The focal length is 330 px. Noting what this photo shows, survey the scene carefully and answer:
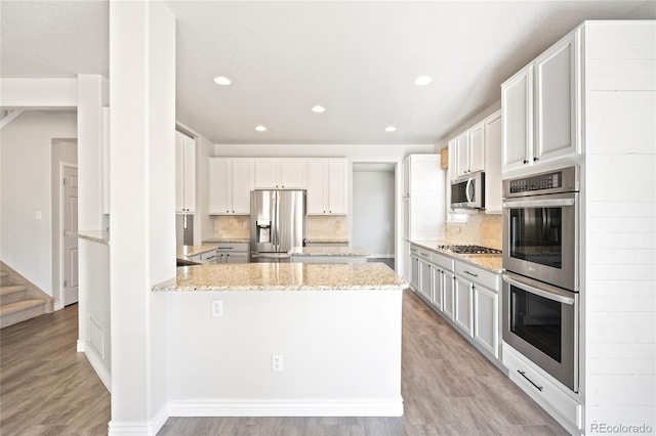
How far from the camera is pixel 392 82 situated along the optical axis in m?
3.20

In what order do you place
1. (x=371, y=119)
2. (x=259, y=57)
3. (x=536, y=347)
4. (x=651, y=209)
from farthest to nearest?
(x=371, y=119) → (x=259, y=57) → (x=536, y=347) → (x=651, y=209)

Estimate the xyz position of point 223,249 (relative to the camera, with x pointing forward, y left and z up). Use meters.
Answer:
(5.50, 1.76, -0.53)

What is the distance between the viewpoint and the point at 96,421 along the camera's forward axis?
6.94 feet

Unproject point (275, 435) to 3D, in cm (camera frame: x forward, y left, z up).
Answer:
(195, 32, -131)

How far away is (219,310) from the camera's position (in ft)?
7.01

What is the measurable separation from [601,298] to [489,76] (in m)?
2.17

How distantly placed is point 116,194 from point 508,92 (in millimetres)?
2866

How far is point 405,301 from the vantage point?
195 inches

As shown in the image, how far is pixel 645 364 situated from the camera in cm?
181

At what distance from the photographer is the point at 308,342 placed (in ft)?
7.00

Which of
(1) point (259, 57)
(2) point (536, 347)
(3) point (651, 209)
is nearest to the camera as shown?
(3) point (651, 209)

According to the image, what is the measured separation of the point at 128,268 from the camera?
1895 millimetres

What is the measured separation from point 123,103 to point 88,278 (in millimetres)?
2032

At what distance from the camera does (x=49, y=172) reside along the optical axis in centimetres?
446

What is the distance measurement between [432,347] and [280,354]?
1807 millimetres

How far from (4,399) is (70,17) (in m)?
2.74

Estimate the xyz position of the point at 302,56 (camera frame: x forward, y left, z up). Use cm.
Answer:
(268, 21, 133)

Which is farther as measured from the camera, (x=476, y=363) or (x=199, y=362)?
(x=476, y=363)

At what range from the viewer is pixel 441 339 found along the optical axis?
11.4 ft

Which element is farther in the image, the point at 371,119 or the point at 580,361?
the point at 371,119

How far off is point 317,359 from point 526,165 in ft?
6.55

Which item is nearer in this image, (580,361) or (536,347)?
(580,361)
